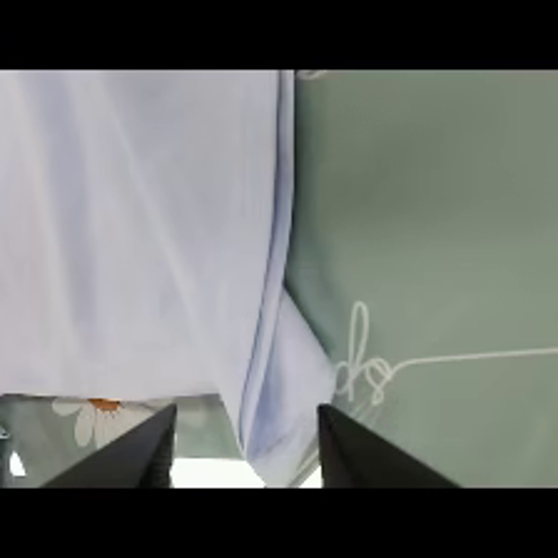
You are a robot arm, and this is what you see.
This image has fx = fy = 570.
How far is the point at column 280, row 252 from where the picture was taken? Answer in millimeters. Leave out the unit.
247

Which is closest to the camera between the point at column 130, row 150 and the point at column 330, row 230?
point at column 330, row 230

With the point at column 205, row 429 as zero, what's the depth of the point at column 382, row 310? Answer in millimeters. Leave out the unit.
-87

